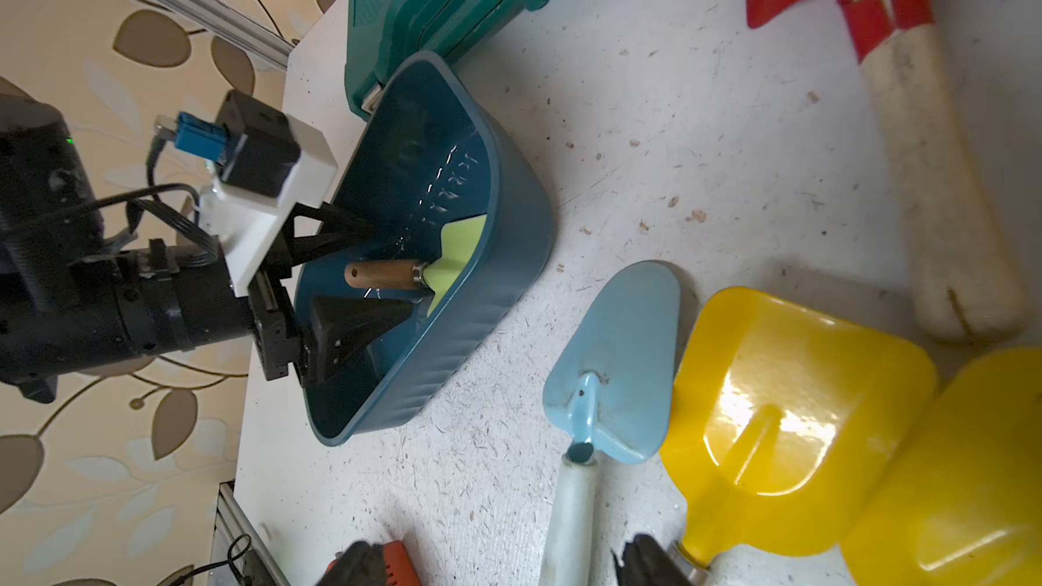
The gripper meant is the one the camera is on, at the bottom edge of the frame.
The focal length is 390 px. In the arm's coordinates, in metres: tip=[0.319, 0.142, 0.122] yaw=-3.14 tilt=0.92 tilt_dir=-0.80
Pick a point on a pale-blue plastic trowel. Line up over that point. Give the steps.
Pale-blue plastic trowel: at (609, 383)
Where the gripper would land: (665, 488)
Offset right in the image ≈ -0.013 m
Offset up in the image ≈ 0.044 m
Image right, in the arm's axes = (cos(yaw), sin(yaw)) = (cos(-3.14), sin(-3.14)) = (-1.000, -0.002)
Image up, in the arm's axes = (-sin(yaw), cos(yaw)) = (0.002, -1.000)
Move = offset right · image right + offset up · image up = -0.013 · (-1.000, -0.002) + 0.044 · (0.002, -1.000) = (0.013, -0.044) m
Goal = tip + move = (0.319, 0.142) + (0.013, -0.044) = (0.332, 0.098) m
Length of the move = √(0.013² + (-0.044)²) = 0.046 m
Lined up to begin with (within 0.02 m)? 0.046 ≥ 0.02, so no
